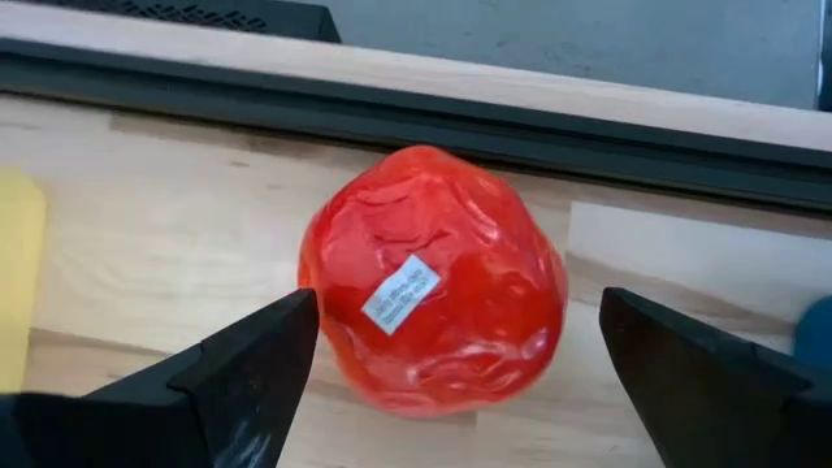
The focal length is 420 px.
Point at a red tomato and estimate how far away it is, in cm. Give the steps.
Pixel: (437, 280)
Endpoints: (368, 170), (500, 400)
Size in pixels = √((500 − 368)² + (400 − 170)²) = 265 px
True size ≈ 7.2 cm
Distance = focal length × true size / size in pixels = 420 × 7.2 / 265 = 11.4 cm
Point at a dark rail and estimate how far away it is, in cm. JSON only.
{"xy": [416, 98], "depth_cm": 16.1}
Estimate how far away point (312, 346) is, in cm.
10.1
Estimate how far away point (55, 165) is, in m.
0.184
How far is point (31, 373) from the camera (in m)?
0.170
